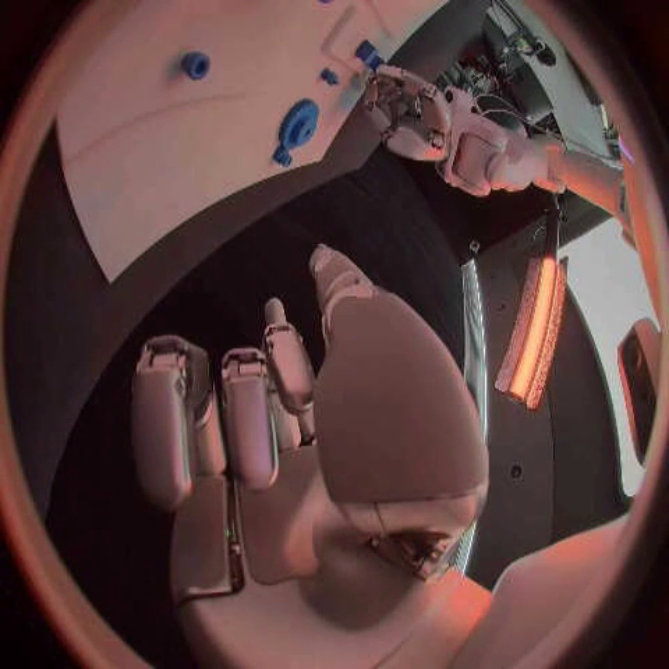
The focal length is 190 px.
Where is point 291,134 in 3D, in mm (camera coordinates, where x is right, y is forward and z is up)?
(-47, 182, 201)

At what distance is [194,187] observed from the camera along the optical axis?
137mm

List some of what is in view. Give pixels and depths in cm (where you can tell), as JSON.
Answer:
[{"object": "disc", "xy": [294, 128], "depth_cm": 17.7}, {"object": "small blue knob", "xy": [194, 66]}]

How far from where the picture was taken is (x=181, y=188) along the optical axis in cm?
12.3

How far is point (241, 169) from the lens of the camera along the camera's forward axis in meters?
0.18

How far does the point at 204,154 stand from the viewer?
4.61 inches

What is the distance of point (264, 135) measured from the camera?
162 millimetres

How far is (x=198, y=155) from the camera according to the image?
0.371 feet

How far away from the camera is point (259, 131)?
0.498 feet

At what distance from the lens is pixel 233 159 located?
0.15 m
